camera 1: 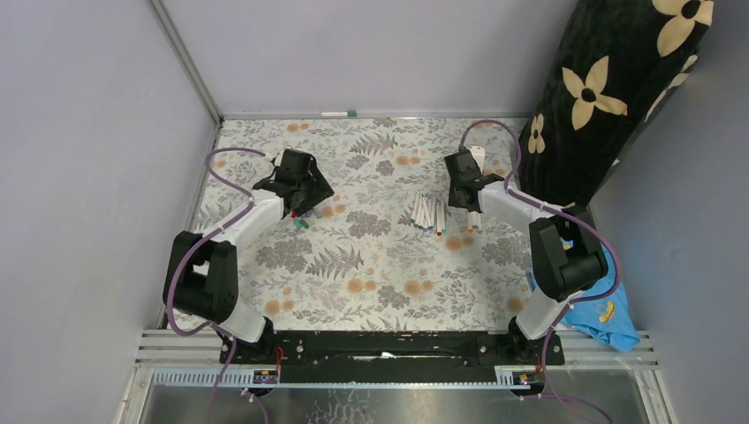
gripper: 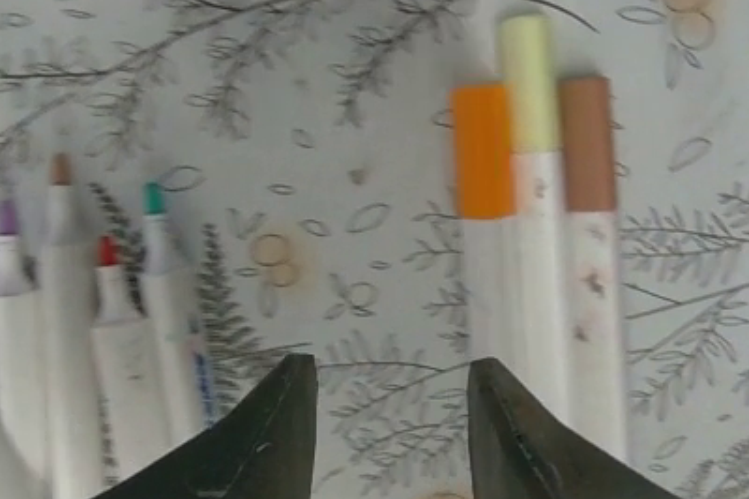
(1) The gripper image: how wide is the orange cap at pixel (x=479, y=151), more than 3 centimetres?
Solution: Nope
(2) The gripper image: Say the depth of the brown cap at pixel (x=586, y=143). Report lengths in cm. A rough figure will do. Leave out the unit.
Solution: 19
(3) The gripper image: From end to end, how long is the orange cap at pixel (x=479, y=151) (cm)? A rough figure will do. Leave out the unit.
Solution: 3
